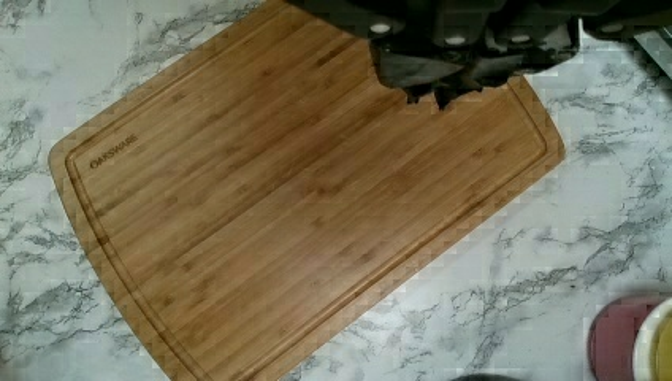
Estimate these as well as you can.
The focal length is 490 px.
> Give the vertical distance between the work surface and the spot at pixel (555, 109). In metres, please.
It's 0.00 m up.
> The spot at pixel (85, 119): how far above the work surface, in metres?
Its height is 0.00 m.
